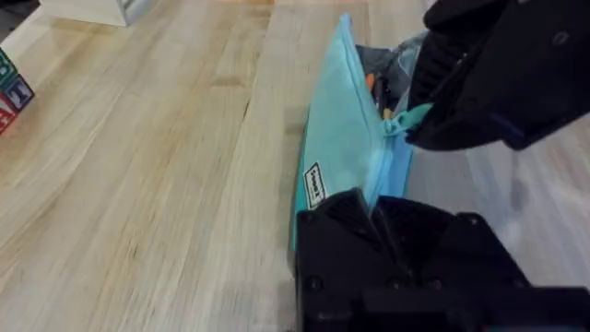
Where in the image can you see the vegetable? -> vegetable not found
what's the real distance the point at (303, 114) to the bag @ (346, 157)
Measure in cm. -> 15.9
